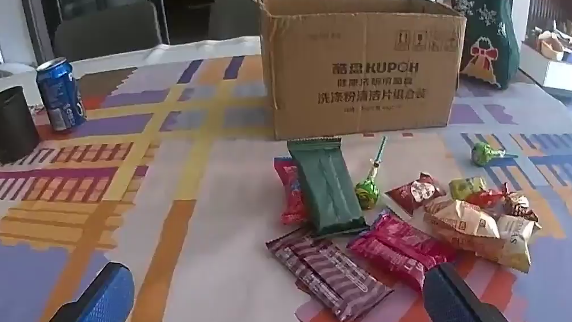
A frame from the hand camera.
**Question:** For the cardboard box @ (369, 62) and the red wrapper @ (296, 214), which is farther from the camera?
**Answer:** cardboard box

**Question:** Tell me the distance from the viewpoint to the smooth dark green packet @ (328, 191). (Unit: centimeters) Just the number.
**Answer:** 29.0

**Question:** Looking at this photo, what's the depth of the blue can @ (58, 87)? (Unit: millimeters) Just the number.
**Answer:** 437

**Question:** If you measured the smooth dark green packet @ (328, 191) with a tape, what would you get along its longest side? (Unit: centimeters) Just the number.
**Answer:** 8.7

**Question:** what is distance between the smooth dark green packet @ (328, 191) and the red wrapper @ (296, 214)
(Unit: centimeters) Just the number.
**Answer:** 3.3

